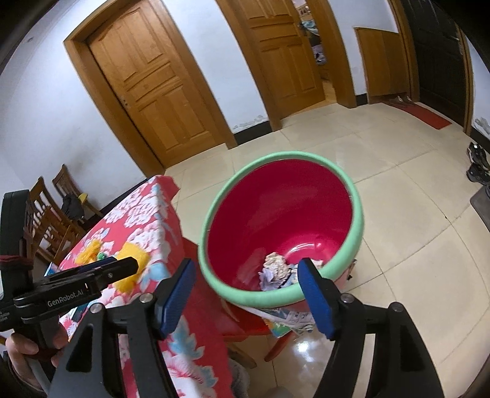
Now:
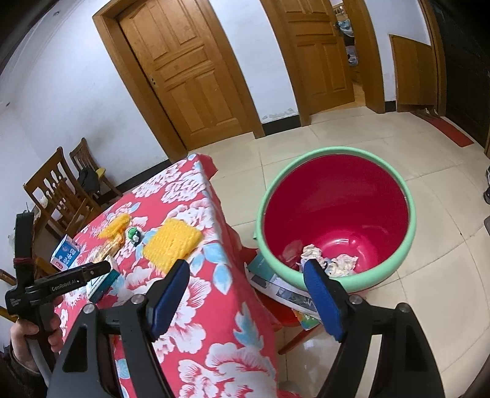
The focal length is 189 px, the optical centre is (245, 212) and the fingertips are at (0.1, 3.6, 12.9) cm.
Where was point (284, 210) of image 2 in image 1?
[234, 223]
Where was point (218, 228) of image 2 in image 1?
[166, 248]
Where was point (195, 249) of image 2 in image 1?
[144, 269]
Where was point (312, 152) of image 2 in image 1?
[255, 162]
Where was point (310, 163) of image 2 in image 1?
[254, 174]
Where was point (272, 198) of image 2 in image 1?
[217, 214]
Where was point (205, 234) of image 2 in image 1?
[152, 254]
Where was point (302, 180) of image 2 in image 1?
[249, 191]
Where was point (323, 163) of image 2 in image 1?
[267, 171]
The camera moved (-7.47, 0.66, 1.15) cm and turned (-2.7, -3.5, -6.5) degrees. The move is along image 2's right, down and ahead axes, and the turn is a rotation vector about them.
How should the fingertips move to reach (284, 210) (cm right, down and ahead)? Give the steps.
In image 1: (234, 223)
Lens distortion: small
Without the rotation = (234, 223) rotated by (2.7, 3.5, 6.5) degrees = (245, 213)
Shift in x = 245 − 284 = -39 px
Pixels from centre = 245 − 245 = 0 px
Depth = (focal length × move right − pixels from centre × move ahead) / shift = (189 × (-7.47) − 0 × 1.15) / (-39) = (-1411.83 − 0) / (-39) = -1411.83 / (-39) = 36.2 cm
Right of the camera = (x − centre x) × depth / focal length = (284 − 245) × 36.2 / 189 = 7.5 cm
Down from the camera = (y − centre y) × depth / focal length = (210 − 212) × 36.2 / 189 = -0.4 cm
From the fingertips = (right, down, depth) − fingertips = (7.5, -0.4, 36.2) − (0.1, 3.6, 12.9) = (7.4, -4.0, 23.3) cm
Between the fingers? no
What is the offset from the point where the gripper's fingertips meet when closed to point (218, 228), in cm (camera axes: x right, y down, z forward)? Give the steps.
In image 1: (166, 248)
Lens distortion: too large to triangulate
Depth by eye ≈ 27.1 cm
Right of the camera = (x − centre x) × depth / focal length = (218 − 245) × 27.1 / 189 = -3.9 cm
Down from the camera = (y − centre y) × depth / focal length = (228 − 212) × 27.1 / 189 = 2.3 cm
From the fingertips = (right, down, depth) − fingertips = (-3.9, 2.3, 27.1) − (0.1, 3.6, 12.9) = (-4.0, -1.3, 14.2) cm
Between the fingers? no
